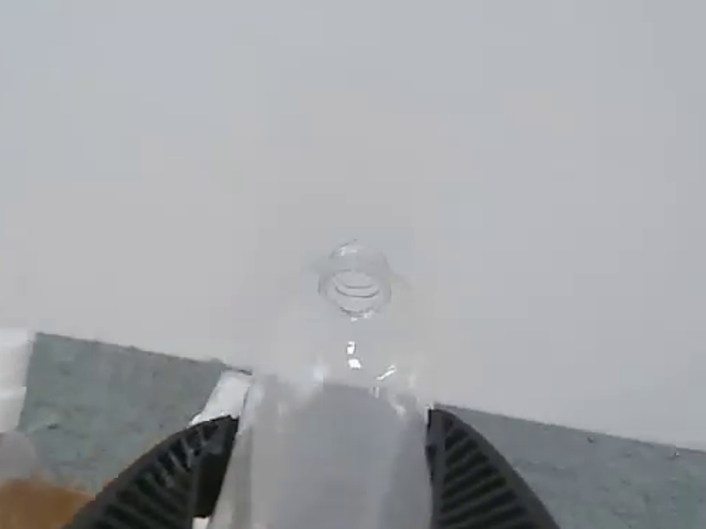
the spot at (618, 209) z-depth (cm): 46.4
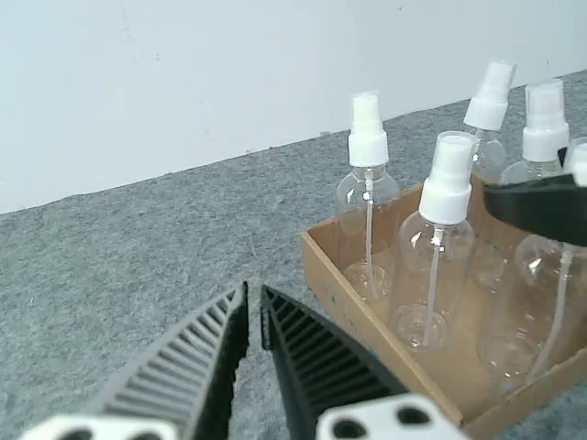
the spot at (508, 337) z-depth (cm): 24.3
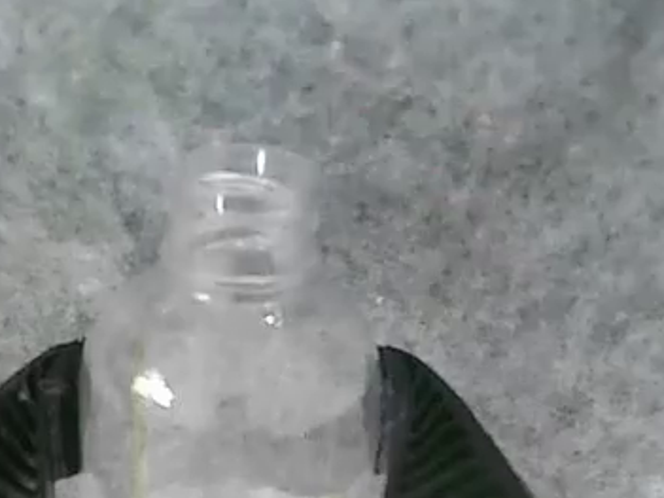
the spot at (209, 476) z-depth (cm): 13.3
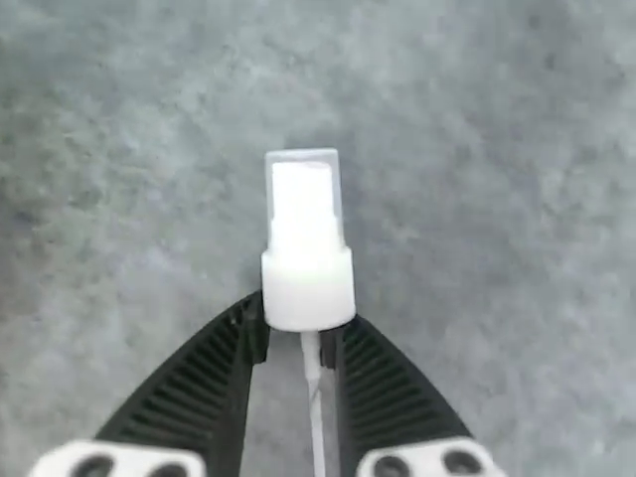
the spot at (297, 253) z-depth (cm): 11.5
